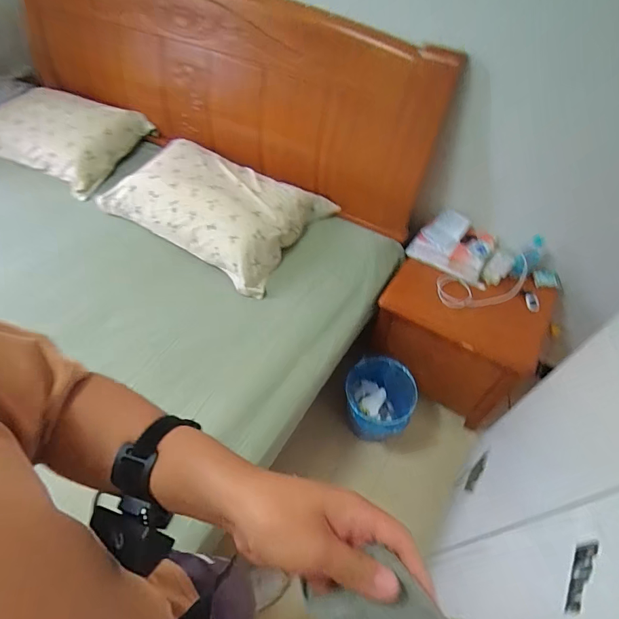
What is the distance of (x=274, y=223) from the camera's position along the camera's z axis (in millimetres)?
1228

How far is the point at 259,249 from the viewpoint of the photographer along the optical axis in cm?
121.3

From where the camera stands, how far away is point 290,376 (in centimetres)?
102.1

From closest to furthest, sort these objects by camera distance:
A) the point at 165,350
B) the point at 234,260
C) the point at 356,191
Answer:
the point at 165,350, the point at 234,260, the point at 356,191

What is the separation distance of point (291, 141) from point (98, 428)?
4.743 ft

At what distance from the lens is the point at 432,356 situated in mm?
1368

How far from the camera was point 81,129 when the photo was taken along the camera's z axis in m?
1.34

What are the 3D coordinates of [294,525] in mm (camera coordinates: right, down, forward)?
(-10, 135, 236)

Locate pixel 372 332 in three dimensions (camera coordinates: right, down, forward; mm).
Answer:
(236, 87, 1403)

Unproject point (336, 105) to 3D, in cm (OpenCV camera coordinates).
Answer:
(9.7, -73.7, 136.4)

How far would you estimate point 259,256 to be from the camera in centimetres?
121.6

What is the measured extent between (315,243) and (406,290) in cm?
36.0

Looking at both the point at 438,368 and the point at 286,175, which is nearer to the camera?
the point at 438,368

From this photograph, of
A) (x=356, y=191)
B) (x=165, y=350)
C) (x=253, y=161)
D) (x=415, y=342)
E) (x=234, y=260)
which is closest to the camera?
(x=165, y=350)

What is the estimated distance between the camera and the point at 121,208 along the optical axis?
1313 mm

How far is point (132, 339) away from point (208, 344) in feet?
0.70

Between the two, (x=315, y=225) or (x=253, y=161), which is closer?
(x=315, y=225)

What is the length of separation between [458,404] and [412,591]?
51.25 inches

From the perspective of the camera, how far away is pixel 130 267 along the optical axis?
4.188 feet

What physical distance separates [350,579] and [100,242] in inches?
53.85

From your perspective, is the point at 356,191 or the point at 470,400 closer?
the point at 470,400

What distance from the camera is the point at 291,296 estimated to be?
47.95 inches

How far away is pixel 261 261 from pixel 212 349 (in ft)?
1.08
